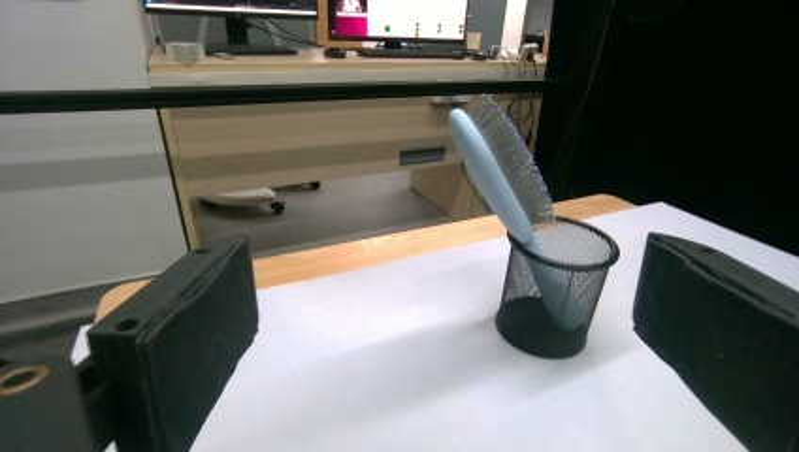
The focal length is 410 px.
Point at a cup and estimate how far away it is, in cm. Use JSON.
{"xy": [553, 277], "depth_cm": 31.8}
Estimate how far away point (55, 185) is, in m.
1.149
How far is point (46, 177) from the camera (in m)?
1.132
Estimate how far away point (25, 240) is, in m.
1.177
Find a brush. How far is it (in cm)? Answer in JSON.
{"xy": [494, 153], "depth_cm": 28.3}
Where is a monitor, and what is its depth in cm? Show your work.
Location: (394, 23)
Edges: (328, 24), (464, 24)
Size in pixels = 464 − 328 = 136 px
True size ≈ 59.9 cm
Depth = focal length × true size ÷ size in pixels = 410 × 59.9 ÷ 136 = 180.6 cm
